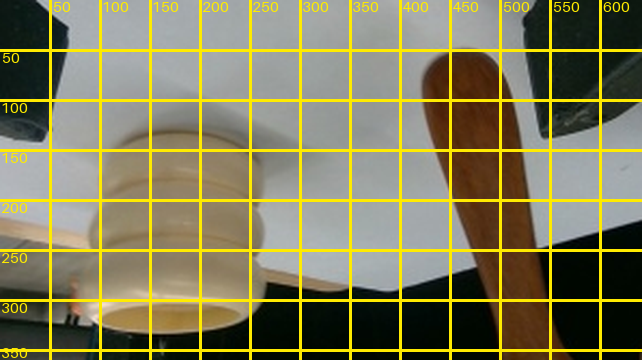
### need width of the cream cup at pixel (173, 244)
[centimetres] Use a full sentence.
The cream cup at pixel (173, 244) is approximately 9.8 centimetres in width.

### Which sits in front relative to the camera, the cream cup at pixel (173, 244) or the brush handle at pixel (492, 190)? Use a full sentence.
Between the cream cup at pixel (173, 244) and the brush handle at pixel (492, 190), the one that comes first in depth is the brush handle.

